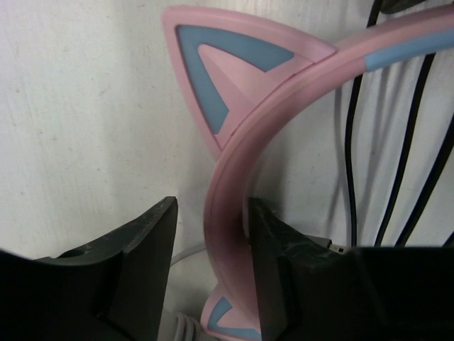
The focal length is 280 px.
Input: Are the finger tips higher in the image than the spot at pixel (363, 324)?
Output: Yes
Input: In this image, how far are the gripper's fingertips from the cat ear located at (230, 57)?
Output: Approximately 8.1cm
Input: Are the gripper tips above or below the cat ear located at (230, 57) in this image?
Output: Below
